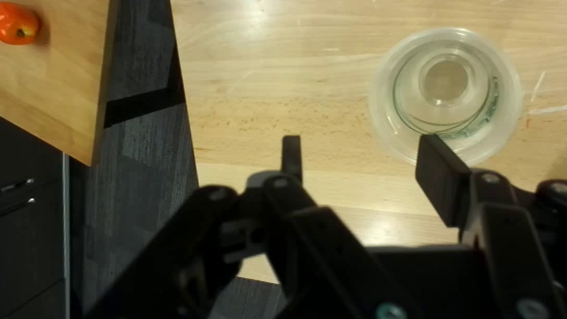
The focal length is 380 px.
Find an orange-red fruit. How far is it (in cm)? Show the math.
Pixel: (10, 23)
Edges: (8, 44), (19, 4)
Apparent span = sqrt((19 - 8)**2 + (44 - 4)**2) = 41 px
Actual span ~ 7.6 cm
Distance from the camera = focal length * actual span / apparent span = 380 * 7.6 / 41 = 70.4 cm
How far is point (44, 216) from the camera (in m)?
1.710
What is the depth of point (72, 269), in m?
2.171
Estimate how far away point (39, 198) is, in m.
1.650
